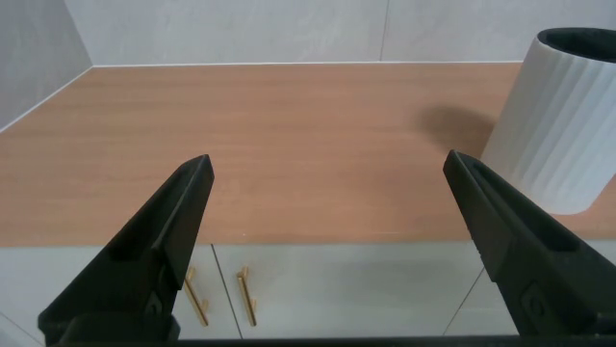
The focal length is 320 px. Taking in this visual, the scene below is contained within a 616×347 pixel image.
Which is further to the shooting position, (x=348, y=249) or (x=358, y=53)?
(x=358, y=53)

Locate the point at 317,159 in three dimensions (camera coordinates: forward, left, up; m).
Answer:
(0.478, -0.016, 0.027)

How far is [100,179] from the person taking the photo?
448 millimetres

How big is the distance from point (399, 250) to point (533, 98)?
237 millimetres

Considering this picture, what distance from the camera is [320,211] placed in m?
0.395

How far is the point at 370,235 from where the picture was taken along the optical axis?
37.0cm

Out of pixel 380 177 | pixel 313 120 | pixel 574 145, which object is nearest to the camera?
pixel 574 145

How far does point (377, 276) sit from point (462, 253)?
0.119 metres

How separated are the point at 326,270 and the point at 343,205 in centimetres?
10.2

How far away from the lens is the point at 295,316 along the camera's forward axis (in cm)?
54.7

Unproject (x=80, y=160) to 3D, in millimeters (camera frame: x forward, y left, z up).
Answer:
(483, 351, 26)

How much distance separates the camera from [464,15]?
2.451 feet

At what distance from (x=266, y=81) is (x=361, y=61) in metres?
0.269

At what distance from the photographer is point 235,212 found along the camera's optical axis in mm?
395

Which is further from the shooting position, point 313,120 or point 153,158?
point 313,120

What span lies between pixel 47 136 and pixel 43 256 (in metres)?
0.242

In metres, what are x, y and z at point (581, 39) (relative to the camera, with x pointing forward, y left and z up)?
(0.360, -0.319, 0.160)

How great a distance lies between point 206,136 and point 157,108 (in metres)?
0.160

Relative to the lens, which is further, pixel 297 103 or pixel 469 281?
pixel 297 103

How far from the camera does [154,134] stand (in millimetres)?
540

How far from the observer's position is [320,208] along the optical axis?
0.398 meters

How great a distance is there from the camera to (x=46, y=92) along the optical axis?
0.652 m

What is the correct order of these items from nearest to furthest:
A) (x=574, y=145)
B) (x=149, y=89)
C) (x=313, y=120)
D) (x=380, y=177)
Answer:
(x=574, y=145) → (x=380, y=177) → (x=313, y=120) → (x=149, y=89)
